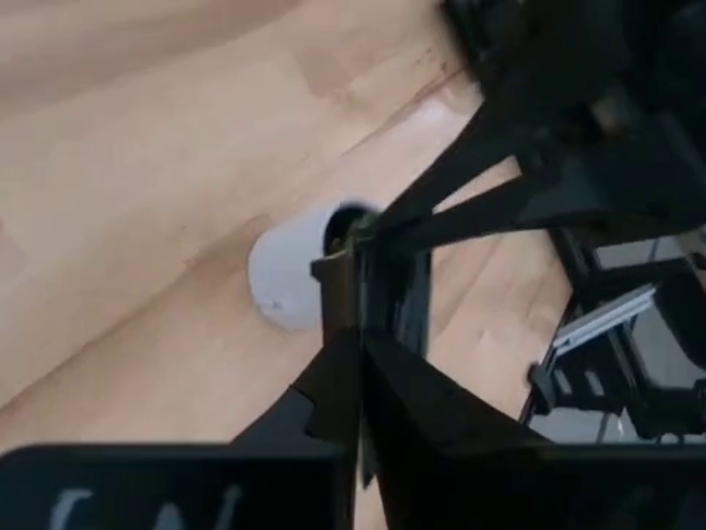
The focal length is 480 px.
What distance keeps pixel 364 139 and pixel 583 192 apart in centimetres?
30.0

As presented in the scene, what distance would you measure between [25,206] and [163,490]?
0.802 ft

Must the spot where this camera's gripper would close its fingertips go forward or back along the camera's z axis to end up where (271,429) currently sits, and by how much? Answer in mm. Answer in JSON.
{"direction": "back", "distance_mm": 49}

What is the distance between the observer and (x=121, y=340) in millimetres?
245

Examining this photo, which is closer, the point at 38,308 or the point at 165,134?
the point at 38,308

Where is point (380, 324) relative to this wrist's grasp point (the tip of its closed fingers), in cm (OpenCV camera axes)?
(0.5, -0.4, 2.0)

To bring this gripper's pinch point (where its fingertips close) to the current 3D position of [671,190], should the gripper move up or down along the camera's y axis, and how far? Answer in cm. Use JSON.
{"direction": "up", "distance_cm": 3.9}

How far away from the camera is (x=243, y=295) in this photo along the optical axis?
0.997 feet

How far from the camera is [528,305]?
0.57m

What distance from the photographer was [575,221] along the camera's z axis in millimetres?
146

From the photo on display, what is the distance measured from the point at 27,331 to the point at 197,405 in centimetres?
9.8

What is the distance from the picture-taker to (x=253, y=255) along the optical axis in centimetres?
31.1

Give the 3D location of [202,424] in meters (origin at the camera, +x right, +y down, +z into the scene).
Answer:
(-0.088, 0.093, 0.270)

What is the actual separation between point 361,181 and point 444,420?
349 mm

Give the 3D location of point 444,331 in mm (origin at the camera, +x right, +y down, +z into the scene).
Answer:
(85, 62, 450)

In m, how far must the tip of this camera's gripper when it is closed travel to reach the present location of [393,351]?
0.02

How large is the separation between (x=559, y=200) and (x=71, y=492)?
0.13 metres

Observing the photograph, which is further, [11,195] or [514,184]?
[11,195]

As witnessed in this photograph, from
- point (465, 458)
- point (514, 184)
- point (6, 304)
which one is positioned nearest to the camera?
point (465, 458)

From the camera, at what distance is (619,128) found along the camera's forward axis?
5.40 inches

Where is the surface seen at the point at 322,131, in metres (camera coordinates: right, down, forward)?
(-0.024, -0.106, 0.379)

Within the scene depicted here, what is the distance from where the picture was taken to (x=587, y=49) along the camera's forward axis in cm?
12.5

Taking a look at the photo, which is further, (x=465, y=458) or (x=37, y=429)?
(x=37, y=429)

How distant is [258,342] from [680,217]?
0.24 metres

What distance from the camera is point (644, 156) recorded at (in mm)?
125

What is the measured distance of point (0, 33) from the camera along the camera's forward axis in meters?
0.23

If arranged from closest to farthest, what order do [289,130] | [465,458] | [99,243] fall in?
[465,458] < [99,243] < [289,130]
